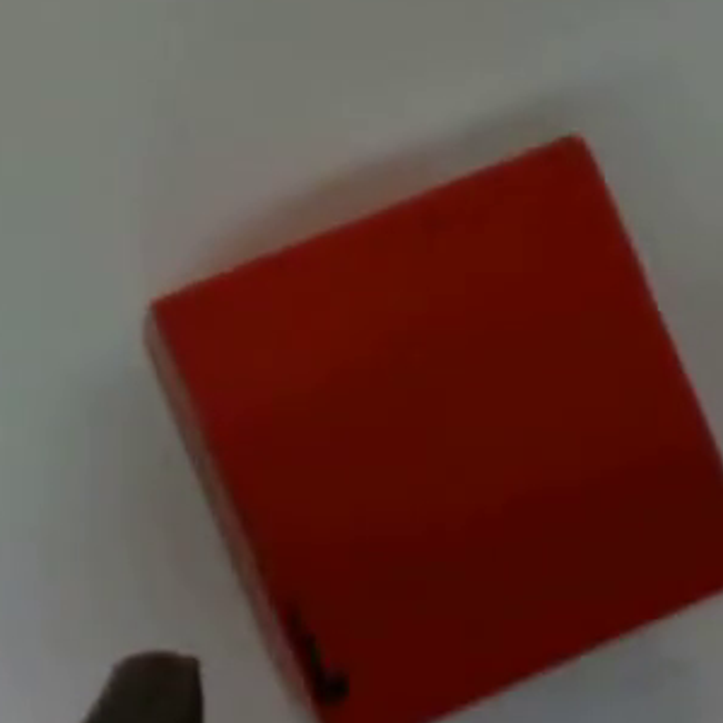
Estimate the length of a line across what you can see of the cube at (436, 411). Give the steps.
Actual size ~ 5.0 cm
Edges: (356, 219), (544, 671)
Apparent size = sqrt((544 - 356)**2 + (671 - 219)**2) = 490 px
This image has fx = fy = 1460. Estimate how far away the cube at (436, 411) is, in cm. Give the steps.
Depth = focal length * actual size / apparent size = 1460 * 5.0 / 490 = 14.9 cm
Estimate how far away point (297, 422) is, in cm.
14.6
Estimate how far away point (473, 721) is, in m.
0.197
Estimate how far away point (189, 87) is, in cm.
19.6
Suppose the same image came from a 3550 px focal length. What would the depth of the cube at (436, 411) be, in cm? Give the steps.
Depth = focal length * actual size / apparent size = 3550 * 5.0 / 490 = 36.2 cm
